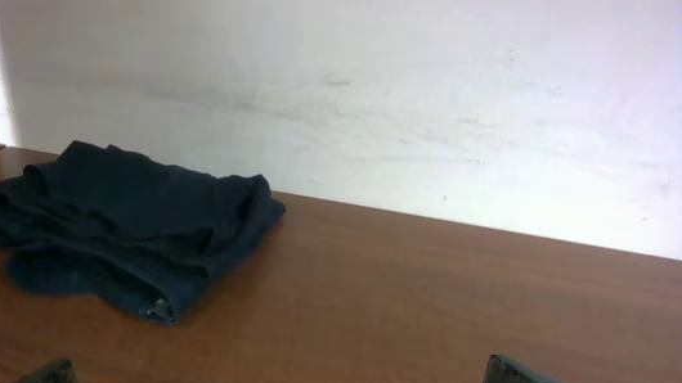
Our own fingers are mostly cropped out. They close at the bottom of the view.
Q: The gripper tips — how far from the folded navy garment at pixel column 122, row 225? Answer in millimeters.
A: 352 millimeters
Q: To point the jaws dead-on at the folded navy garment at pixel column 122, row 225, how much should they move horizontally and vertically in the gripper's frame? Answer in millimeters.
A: 158 millimeters left, 102 millimeters down
